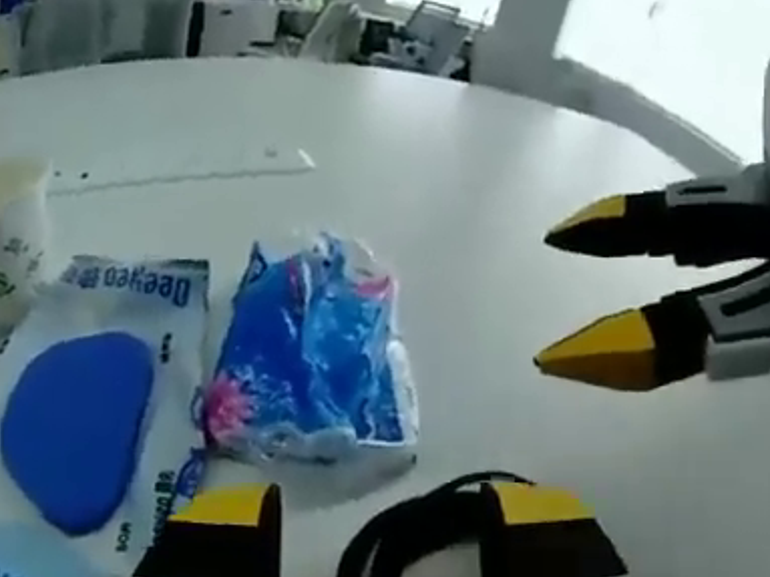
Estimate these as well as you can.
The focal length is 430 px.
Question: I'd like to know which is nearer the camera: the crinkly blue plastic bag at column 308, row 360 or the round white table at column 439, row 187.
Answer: The crinkly blue plastic bag.

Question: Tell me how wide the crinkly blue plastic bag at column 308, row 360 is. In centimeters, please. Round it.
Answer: Approx. 10 centimeters.

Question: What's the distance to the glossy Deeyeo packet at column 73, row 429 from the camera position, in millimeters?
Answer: Approx. 160 millimeters.

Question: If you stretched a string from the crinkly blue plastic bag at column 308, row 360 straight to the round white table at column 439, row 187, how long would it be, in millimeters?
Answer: Approx. 271 millimeters.

